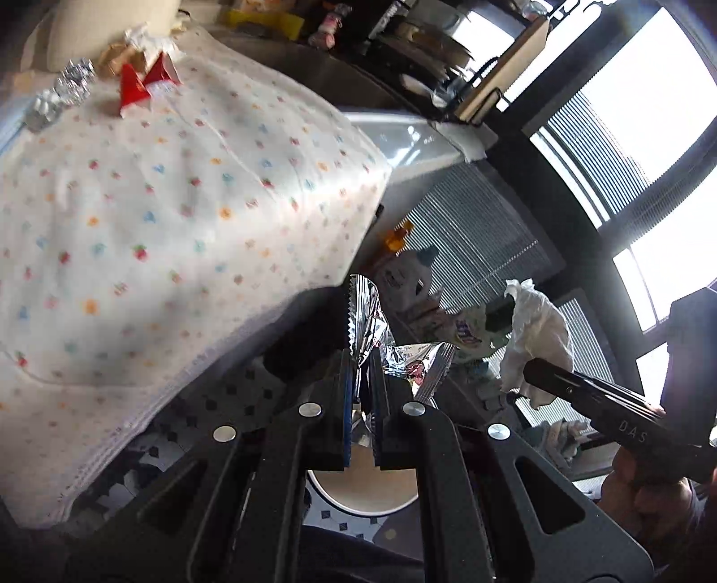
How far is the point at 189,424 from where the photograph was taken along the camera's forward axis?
73.3 centimetres

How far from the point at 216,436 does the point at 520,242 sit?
822mm

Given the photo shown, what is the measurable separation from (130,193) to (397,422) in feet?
0.563

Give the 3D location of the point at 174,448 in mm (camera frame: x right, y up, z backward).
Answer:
(-624, -545, -661)

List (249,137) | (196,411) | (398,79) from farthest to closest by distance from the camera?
(196,411) → (398,79) → (249,137)

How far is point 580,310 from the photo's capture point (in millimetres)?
638

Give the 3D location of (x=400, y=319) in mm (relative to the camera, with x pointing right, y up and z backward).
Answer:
(144, -110, -927)

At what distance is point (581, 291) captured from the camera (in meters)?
0.615

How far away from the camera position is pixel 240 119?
177 millimetres

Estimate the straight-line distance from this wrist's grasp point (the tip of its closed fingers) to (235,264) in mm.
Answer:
93

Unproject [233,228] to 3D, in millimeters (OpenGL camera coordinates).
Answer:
(-69, 33, -140)

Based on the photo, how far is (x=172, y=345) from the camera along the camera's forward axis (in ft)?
0.529

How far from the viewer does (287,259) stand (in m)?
0.224

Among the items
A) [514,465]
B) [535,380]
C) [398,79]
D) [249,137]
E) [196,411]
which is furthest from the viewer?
[196,411]

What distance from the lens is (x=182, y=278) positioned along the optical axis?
123mm

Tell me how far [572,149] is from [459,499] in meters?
0.777

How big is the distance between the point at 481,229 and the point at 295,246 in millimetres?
687

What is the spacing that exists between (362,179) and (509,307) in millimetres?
769

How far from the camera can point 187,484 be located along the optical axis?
4.6 cm

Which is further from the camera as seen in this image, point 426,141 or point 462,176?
point 462,176

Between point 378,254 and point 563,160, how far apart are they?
629mm

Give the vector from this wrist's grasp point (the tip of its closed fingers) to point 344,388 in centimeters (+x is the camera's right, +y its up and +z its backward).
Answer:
(-0.4, -0.1, 3.9)

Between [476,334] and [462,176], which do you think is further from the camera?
[476,334]

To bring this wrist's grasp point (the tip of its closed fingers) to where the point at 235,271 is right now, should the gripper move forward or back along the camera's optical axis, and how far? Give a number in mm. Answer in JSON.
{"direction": "forward", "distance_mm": 33}

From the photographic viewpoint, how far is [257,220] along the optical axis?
0.152 metres

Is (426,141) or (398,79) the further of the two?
(398,79)

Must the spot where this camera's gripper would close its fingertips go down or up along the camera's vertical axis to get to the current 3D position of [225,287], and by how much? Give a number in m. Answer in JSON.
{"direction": "up", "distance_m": 0.035}
